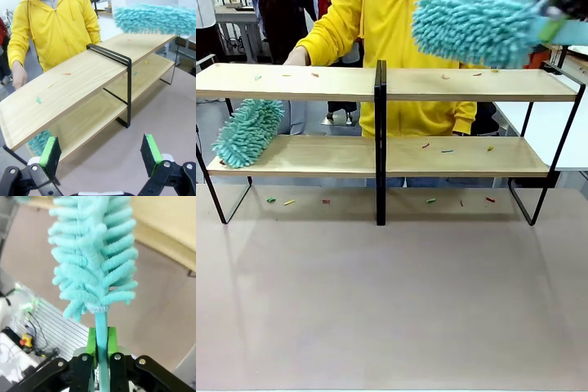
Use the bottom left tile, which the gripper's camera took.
Q: What's the distance to the duster @ column 93, row 257 from the camera position?
A: about 9.7 cm
Q: What's the distance to the point at column 180, row 378 from the camera position?
A: about 139.0 cm
Q: What's the distance to the point at column 18, row 326 from the camera position?
A: about 102.7 cm
Q: What's the distance to the point at column 182, row 258 from the camera position?
A: about 37.1 cm
